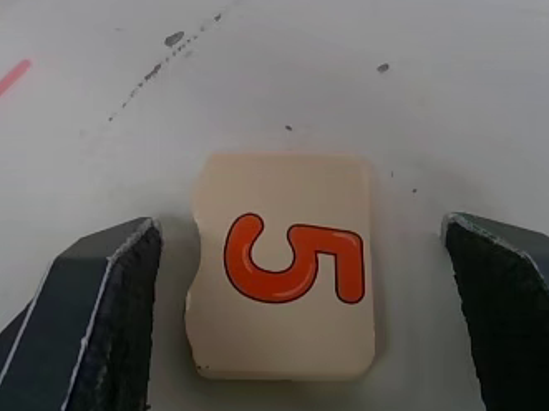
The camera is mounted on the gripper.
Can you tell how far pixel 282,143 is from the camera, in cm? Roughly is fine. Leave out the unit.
11
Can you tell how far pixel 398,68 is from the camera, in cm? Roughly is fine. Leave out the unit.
12
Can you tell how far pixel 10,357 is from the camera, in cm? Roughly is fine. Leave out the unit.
7
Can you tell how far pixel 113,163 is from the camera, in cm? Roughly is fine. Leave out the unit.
11
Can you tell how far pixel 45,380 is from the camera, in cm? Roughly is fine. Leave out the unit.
6
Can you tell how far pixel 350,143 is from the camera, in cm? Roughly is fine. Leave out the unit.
11
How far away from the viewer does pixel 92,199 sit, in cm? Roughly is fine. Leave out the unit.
11
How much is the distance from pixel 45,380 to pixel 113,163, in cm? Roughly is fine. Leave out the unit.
5
